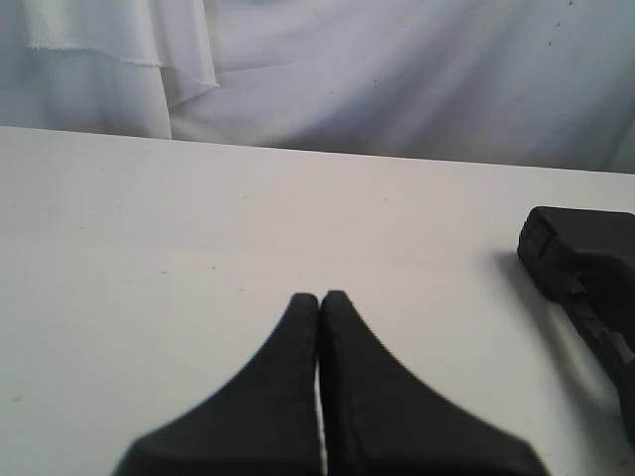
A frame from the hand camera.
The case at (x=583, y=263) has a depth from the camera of 41.1 cm.
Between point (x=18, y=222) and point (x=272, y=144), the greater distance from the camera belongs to point (x=272, y=144).
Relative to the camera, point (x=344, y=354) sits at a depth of 8.6 cm.
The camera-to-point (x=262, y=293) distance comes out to 42.4 cm.
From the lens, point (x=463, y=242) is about 51.8 cm away.
